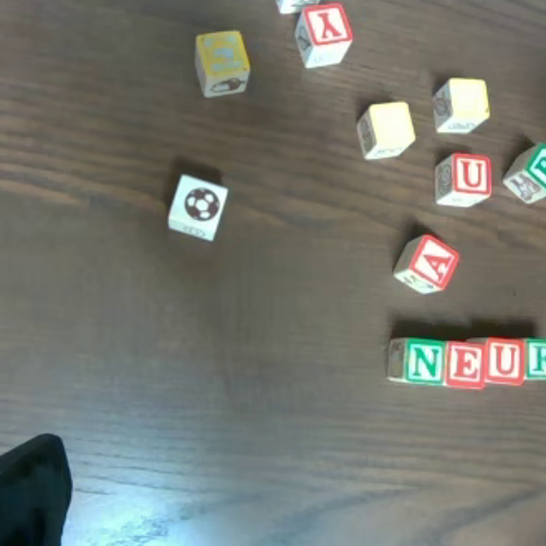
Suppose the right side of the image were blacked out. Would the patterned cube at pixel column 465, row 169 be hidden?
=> yes
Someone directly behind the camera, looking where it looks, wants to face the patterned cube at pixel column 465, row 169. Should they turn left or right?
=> right
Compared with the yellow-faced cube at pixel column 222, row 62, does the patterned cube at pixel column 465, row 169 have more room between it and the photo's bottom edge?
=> no
